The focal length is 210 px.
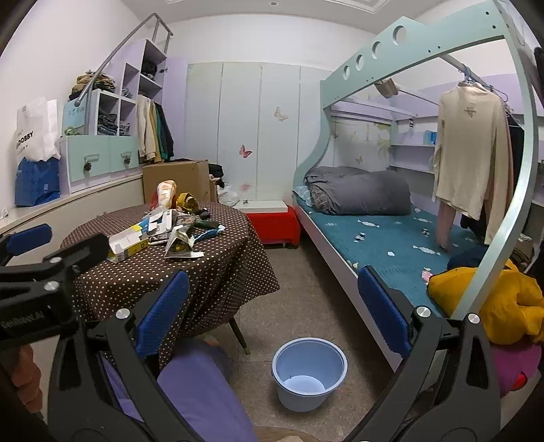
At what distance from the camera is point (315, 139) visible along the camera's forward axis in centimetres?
203.8

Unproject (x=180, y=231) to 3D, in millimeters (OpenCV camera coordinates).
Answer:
(-197, 45, 411)

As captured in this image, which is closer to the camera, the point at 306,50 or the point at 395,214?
the point at 395,214

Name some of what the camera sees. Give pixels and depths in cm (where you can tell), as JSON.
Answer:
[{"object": "red stool", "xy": [272, 224], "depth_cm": 185.1}, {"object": "yellow garment", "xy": [493, 306]}, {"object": "light blue bucket", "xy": [308, 372], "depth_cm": 67.9}]

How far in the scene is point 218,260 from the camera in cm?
38.1

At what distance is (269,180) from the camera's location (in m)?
2.112

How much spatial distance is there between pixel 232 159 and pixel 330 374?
191.0 centimetres

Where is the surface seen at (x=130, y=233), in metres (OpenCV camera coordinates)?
(-0.287, 0.047, 0.346)

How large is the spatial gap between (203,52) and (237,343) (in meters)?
2.497

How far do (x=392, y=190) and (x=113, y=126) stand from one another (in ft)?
7.005

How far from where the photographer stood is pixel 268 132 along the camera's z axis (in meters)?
1.980

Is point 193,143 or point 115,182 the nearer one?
point 115,182

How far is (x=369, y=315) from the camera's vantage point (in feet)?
2.182

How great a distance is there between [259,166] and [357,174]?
0.940m

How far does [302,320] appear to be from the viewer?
1.060 m

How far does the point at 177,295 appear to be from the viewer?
0.304 ft

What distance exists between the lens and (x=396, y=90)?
1.015 metres

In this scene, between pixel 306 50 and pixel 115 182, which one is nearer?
pixel 115 182
